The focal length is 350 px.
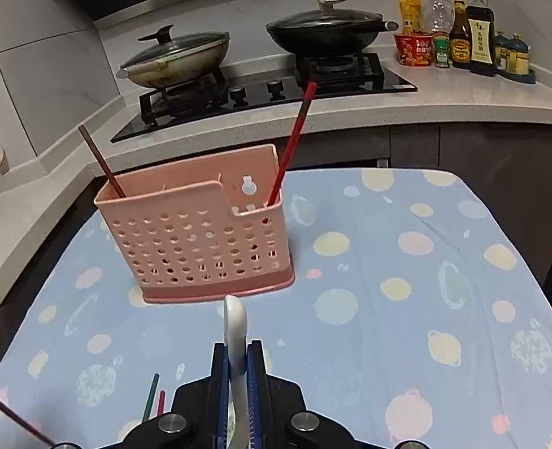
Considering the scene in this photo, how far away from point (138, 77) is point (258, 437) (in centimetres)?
94.5

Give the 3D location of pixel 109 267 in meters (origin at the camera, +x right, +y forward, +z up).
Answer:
(-0.241, 0.464, -0.058)

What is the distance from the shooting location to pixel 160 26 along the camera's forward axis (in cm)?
105.7

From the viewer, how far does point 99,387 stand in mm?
297

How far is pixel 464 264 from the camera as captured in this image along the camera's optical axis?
37.1 centimetres

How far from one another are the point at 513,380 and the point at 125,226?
0.408 metres

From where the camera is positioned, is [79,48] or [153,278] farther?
[79,48]

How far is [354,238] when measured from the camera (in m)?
0.438

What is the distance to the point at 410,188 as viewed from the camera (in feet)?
1.660

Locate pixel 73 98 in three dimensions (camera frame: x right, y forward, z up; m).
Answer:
(-0.596, 0.889, 0.404)

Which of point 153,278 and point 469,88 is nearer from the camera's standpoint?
point 153,278

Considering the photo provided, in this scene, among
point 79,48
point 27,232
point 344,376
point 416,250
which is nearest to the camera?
point 344,376

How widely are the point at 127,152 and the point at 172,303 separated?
0.459 m

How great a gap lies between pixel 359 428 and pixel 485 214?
35.8 centimetres

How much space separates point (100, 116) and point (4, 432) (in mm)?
1018

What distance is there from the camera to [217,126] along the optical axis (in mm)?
713

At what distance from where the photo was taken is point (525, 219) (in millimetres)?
814

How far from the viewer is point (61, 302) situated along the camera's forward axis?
1.356 ft

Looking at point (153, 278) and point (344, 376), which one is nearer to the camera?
point (344, 376)

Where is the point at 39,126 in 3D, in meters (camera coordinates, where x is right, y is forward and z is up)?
(-0.594, 0.726, 0.275)

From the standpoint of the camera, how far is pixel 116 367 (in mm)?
318

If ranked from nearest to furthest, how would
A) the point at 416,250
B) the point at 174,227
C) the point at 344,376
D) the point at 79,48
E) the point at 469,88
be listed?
the point at 344,376 < the point at 174,227 < the point at 416,250 < the point at 469,88 < the point at 79,48

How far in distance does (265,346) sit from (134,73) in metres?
0.799
